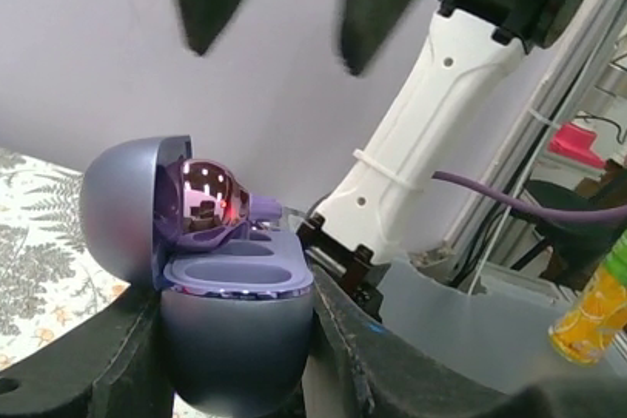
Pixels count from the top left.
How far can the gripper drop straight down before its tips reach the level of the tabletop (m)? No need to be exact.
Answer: The drop is 0.28m.
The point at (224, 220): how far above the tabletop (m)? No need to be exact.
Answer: It's 0.31m up.
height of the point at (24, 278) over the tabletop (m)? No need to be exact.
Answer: Its height is 0.00m.
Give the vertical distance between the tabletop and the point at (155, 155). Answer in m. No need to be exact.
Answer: It's 0.32m up.
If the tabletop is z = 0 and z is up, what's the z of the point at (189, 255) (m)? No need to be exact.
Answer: Its height is 0.30m.
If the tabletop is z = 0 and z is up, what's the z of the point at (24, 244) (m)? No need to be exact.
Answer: It's 0.00m up.
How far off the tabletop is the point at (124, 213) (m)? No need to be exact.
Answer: Its height is 0.31m.
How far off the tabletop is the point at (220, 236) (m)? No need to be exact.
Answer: Its height is 0.31m.
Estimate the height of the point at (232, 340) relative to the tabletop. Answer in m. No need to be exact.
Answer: Its height is 0.30m.
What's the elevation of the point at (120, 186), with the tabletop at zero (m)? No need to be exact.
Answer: It's 0.32m up.
